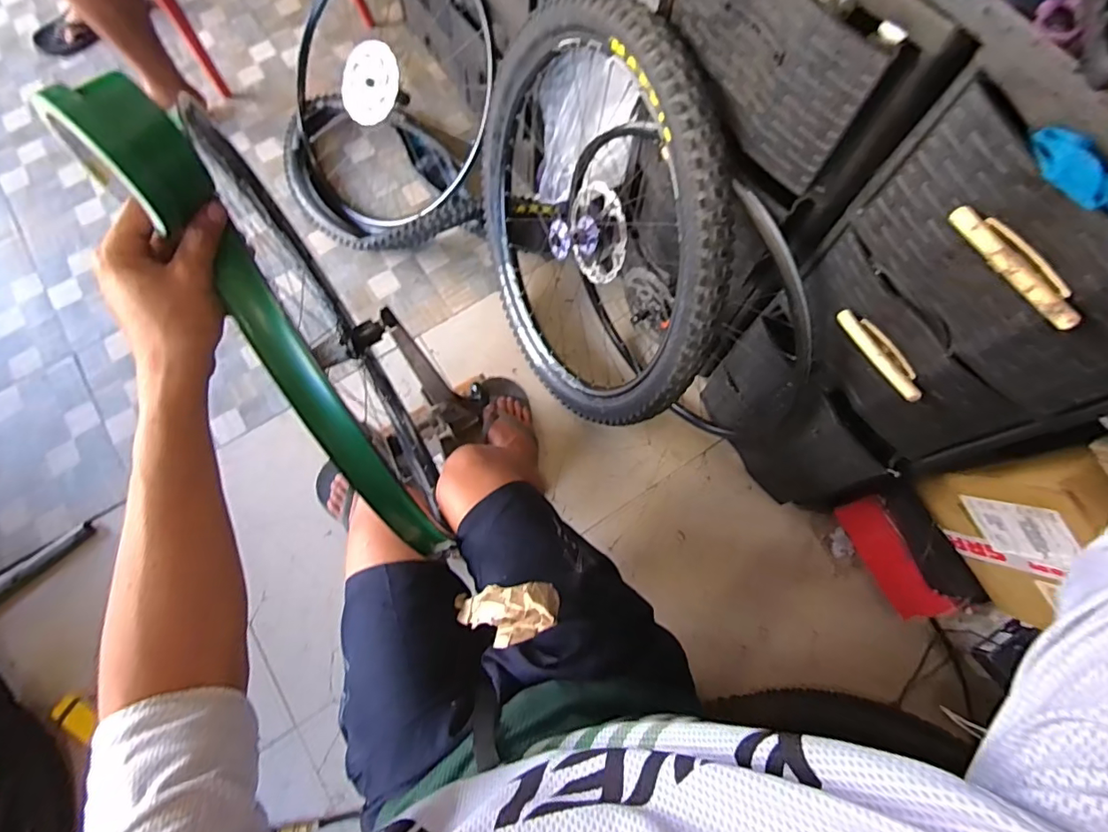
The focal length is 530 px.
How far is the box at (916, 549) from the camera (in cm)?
98.4
